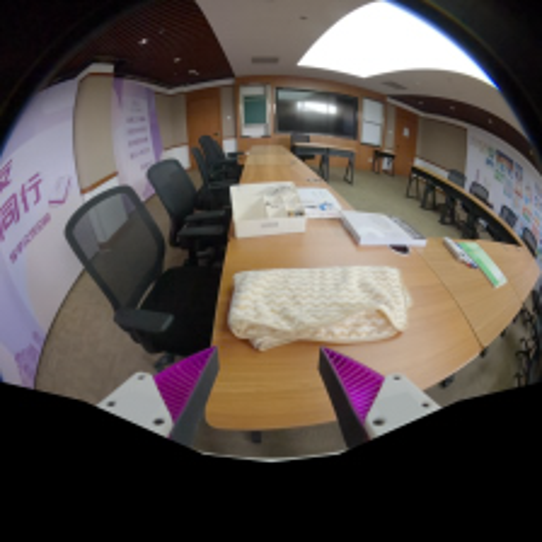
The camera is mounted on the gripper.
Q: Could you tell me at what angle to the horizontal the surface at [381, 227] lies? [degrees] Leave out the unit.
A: 1
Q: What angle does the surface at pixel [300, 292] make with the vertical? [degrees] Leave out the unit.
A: 89
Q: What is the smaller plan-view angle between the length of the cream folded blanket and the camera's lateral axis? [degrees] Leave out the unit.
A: 2
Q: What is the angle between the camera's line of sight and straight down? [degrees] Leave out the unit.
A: 51
